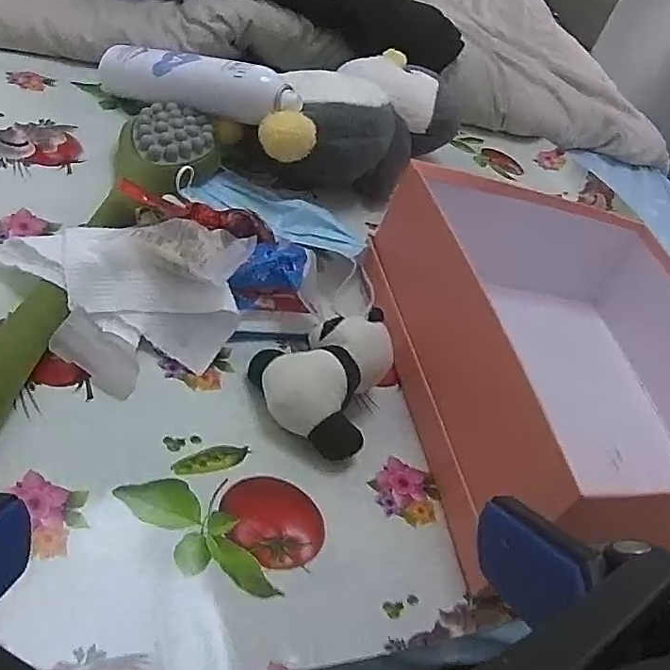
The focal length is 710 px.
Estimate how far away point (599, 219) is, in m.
0.661
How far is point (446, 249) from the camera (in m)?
0.519
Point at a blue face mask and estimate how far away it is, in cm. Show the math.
Position in the image: (298, 220)
Edges: (195, 185), (364, 246)
Size in the image = √((364 − 195)² + (246 − 185)²) = 180 px
True size ≈ 17.1 cm
Distance from the camera = focal length × true size / size in the image = 710 × 17.1 / 180 = 67.5 cm
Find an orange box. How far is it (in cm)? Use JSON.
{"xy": [570, 378], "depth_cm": 63.4}
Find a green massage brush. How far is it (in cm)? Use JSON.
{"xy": [167, 139], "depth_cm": 63.6}
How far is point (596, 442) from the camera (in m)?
0.579
